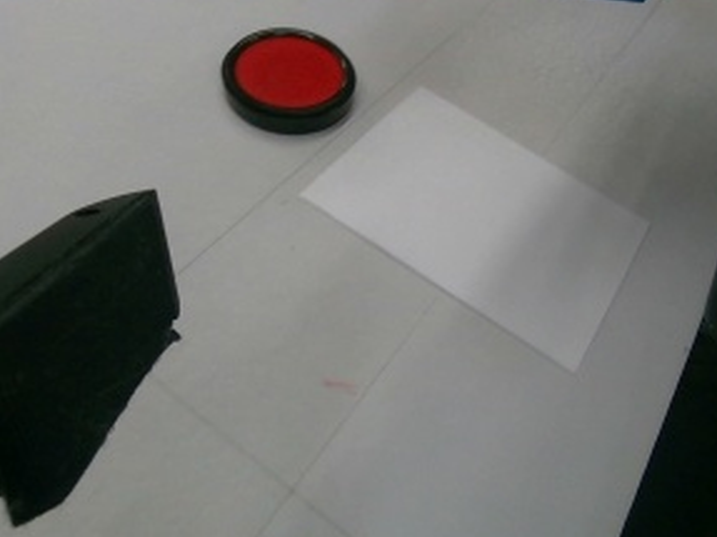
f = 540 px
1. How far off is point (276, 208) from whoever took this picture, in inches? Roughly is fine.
About 10 in
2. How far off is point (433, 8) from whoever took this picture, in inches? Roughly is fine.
About 14 in
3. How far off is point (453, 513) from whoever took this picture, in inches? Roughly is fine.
About 8 in
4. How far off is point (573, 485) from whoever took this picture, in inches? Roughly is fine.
About 8 in
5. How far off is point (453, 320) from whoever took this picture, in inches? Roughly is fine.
About 9 in
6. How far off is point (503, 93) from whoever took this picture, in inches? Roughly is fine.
About 12 in
